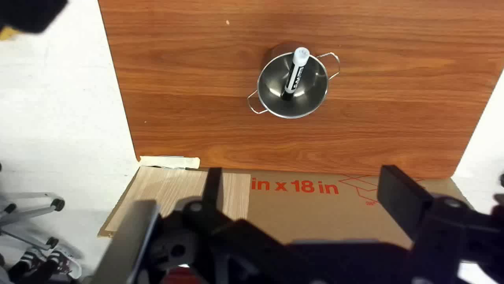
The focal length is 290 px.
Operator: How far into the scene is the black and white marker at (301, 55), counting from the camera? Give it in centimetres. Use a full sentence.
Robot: The camera sees the black and white marker at (301, 55) at a depth of 34 cm.
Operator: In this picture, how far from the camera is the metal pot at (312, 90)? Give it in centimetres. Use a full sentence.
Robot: Measured from the camera, the metal pot at (312, 90) is 43 cm away.
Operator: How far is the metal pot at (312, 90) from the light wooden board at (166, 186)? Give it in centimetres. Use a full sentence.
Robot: The light wooden board at (166, 186) lies at a distance from the metal pot at (312, 90) of about 32 cm.
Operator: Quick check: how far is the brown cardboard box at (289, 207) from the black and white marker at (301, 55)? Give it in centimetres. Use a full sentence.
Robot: The 3D distance between the brown cardboard box at (289, 207) and the black and white marker at (301, 55) comes to 26 cm.
